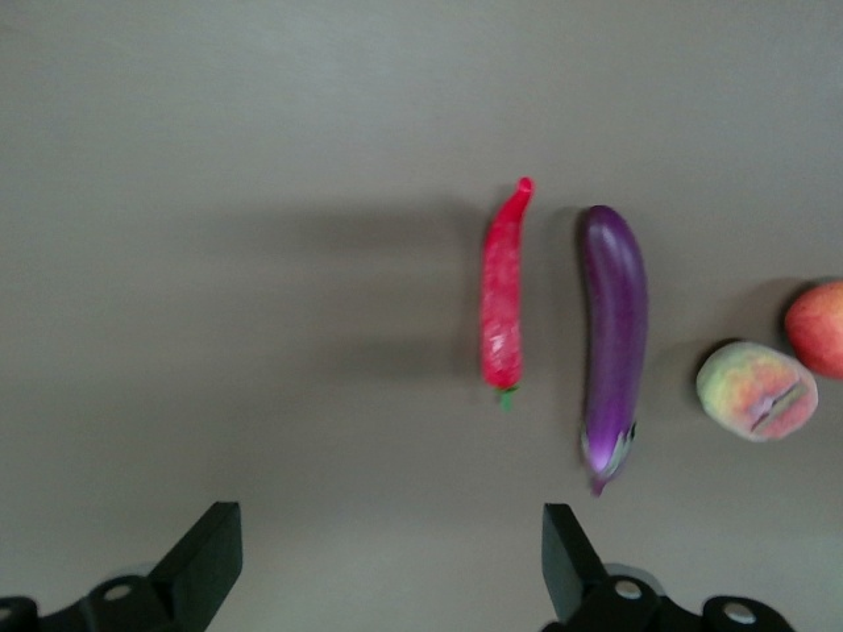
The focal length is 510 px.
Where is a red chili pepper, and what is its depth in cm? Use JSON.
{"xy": [502, 249], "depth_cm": 35.0}
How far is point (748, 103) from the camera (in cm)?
35.3
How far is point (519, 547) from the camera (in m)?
0.470
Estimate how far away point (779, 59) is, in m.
0.345
